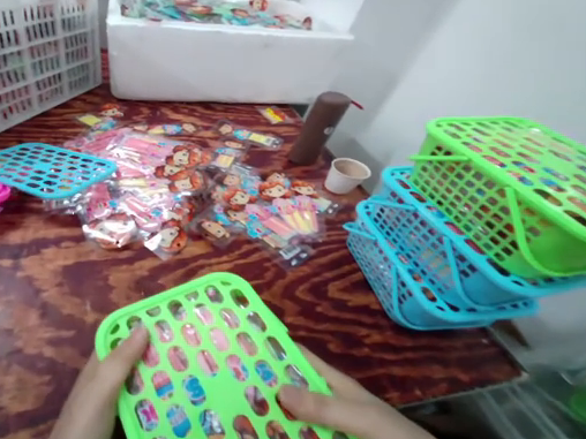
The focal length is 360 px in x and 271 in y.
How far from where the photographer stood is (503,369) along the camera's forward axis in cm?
57.5

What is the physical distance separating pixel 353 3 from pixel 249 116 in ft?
1.487

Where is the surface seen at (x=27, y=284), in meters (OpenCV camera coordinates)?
(-0.320, 0.111, 0.416)

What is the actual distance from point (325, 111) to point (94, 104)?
1.690 feet

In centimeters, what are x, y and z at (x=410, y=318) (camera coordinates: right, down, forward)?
(12.9, 14.6, 52.2)

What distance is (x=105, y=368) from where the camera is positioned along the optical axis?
0.278 meters

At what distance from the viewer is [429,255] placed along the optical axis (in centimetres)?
46.8

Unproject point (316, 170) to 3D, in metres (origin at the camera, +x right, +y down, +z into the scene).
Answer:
(0.049, -0.132, 0.752)

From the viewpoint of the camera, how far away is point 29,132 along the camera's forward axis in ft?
1.919

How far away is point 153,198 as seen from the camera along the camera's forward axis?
534 millimetres

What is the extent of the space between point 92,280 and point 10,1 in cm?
57.6

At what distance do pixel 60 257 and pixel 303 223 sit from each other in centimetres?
36.7

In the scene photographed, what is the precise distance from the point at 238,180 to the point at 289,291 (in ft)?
0.828

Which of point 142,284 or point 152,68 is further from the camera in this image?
point 152,68

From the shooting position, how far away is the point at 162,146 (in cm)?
57.1

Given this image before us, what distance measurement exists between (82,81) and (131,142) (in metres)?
0.355

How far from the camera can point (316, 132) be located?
66.9 centimetres

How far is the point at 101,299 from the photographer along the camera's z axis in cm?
43.7

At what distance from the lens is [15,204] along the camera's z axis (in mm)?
468
